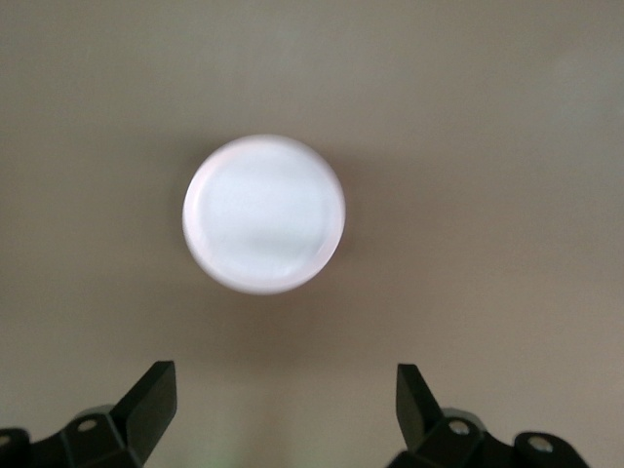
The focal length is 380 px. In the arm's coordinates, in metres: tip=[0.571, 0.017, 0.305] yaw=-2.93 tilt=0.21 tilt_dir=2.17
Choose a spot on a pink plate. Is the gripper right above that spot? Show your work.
Pink plate: at (263, 214)
Going straight down, the gripper lands at: (281, 207)
Offset right in the picture ≈ -0.022 m
Offset up in the picture ≈ -0.008 m
Picture right, in the arm's axes = (cos(yaw), sin(yaw)) = (cos(-2.93), sin(-2.93)) = (-0.978, -0.210)
Picture up, in the arm's axes = (-sin(yaw), cos(yaw)) = (0.210, -0.978)
Move = offset right × picture right + offset up × picture up = -0.022 × (-0.978, -0.210) + (-0.008) × (0.210, -0.978) = (0.020, 0.012) m
Target = tip + move = (0.571, 0.017) + (0.020, 0.012) = (0.591, 0.029) m
Distance to move = √(0.020² + 0.012²) = 0.023 m
Lined up (within 0.02 m)? 0.023 ≥ 0.02, so no
